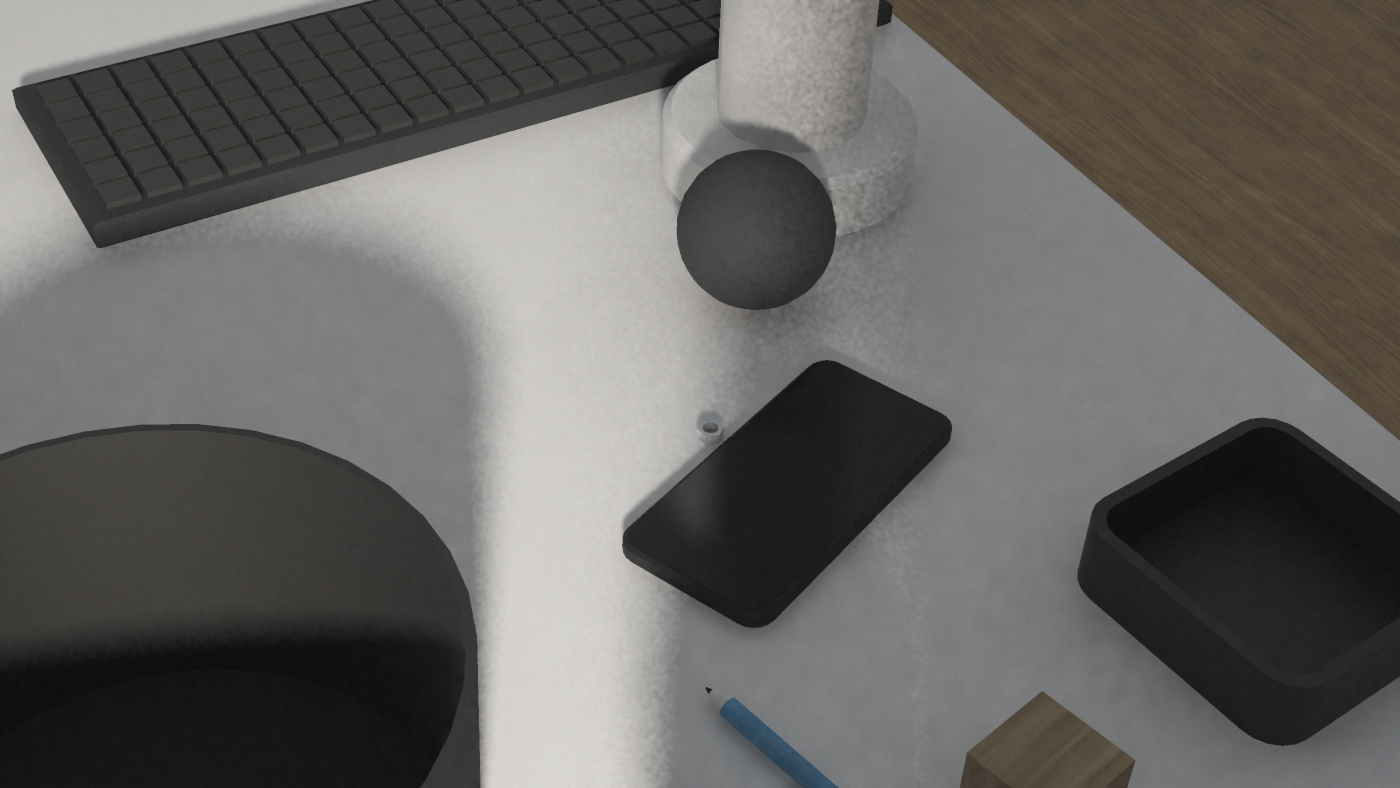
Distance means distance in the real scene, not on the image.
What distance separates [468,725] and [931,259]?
1.366 feet

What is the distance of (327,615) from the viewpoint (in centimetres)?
63.8

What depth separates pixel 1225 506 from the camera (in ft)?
2.458

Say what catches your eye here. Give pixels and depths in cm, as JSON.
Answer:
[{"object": "phone", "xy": [786, 492], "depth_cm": 73.9}, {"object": "ball", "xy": [756, 229], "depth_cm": 78.9}]

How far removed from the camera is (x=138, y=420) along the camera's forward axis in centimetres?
76.9

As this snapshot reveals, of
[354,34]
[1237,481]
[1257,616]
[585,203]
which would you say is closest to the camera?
[1257,616]

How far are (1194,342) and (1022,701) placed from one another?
22.8cm

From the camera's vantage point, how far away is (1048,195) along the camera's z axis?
0.911m

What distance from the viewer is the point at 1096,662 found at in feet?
2.263

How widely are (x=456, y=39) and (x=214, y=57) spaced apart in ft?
0.395

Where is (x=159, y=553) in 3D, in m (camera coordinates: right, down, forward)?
(-0.179, 0.053, 0.629)

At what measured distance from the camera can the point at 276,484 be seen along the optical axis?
606 millimetres

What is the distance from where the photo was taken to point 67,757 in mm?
636

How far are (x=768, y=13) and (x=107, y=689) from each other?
394 mm

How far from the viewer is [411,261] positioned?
0.854m

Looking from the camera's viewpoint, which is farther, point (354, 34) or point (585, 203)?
point (354, 34)

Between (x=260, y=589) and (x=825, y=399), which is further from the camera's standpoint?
(x=825, y=399)

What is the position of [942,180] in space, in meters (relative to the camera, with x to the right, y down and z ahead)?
(0.117, -0.103, 0.918)
